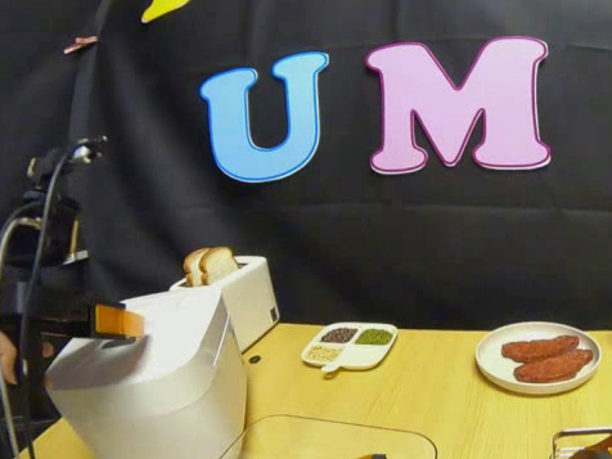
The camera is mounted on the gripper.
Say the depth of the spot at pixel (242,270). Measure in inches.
32.2 in
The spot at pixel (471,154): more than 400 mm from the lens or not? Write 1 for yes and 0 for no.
1
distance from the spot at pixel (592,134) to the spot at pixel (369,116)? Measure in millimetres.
448 mm
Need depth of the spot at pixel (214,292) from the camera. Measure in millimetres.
618 mm
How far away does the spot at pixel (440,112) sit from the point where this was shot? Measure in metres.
0.758 m
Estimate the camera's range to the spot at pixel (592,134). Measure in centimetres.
64.3 cm
